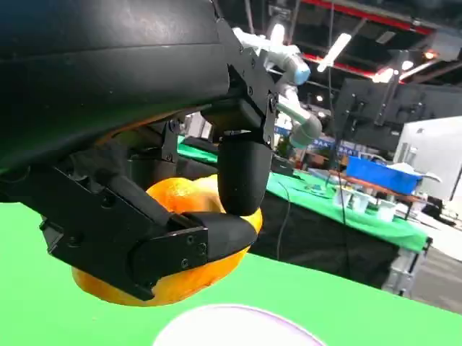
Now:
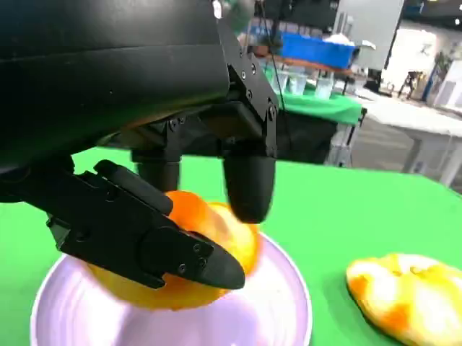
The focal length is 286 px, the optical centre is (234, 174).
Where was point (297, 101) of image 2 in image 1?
[358, 218]
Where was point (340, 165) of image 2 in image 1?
[400, 293]
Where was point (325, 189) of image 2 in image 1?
[391, 319]
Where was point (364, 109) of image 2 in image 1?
[430, 239]
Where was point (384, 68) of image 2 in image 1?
[449, 200]
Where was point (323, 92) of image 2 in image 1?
[386, 214]
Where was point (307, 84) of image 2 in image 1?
[369, 204]
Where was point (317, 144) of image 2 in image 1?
[376, 265]
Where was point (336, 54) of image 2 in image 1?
[399, 180]
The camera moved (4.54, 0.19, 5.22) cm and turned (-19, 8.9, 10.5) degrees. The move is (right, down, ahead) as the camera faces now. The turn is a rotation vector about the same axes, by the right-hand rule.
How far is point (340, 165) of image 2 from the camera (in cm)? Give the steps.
Match in image 1: (400, 293)
Lens distortion: small
Corrected for the turn = (400, 293) rotated by (19, -8.9, -10.5) degrees = (346, 164)
Parallax in x = 346 - 340 = 6 px, too small to triangulate
Estimated depth ~ 95.7 cm
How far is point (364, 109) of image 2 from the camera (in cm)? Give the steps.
Match in image 1: (430, 239)
Lens distortion: small
Corrected for the turn = (430, 239) rotated by (19, -8.9, -10.5) degrees = (370, 112)
Parallax in x = 370 - 364 = 6 px, too small to triangulate
Estimated depth ~ 88.3 cm
